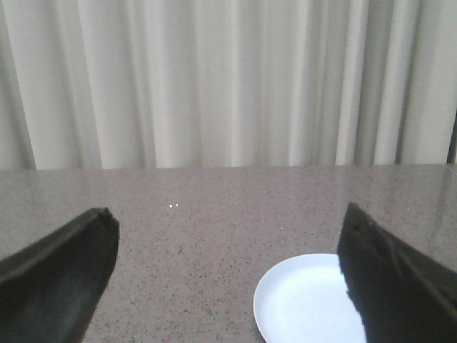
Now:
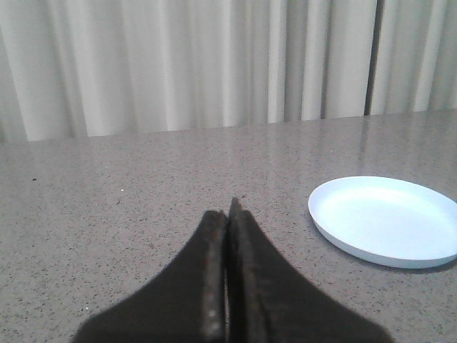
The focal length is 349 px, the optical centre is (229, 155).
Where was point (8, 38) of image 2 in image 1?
[93, 76]
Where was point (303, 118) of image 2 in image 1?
[376, 162]
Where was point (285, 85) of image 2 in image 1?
[357, 126]
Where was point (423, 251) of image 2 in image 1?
out of view
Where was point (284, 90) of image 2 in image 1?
[356, 131]
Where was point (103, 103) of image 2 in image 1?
[173, 137]
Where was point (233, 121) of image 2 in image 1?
[299, 160]
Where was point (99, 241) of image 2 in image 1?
[159, 298]
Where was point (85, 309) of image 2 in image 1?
out of view
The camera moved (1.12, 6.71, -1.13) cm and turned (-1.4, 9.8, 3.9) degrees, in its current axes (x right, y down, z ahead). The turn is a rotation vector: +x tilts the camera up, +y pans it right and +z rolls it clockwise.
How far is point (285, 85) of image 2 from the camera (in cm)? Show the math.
Match in image 1: (357, 126)
Lens distortion: small
Without the rotation = (357, 126) rotated by (1.4, -9.8, -3.9) degrees = (291, 113)
Shift in y = 113 − 85 = 28 px
Pixels from centre = 113 − 155 = -42 px
Depth = (focal length × move down − pixels from centre × move ahead) / shift = (349 × 6.71 − (-42) × (-1.13)) / 28 = (2341.79 − 47.46) / 28 = 2294.33 / 28 = 81.9 cm
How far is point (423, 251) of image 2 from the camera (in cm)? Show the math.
Match in image 1: out of view, so can't triangulate
Estimated depth ≈ 38.5 cm
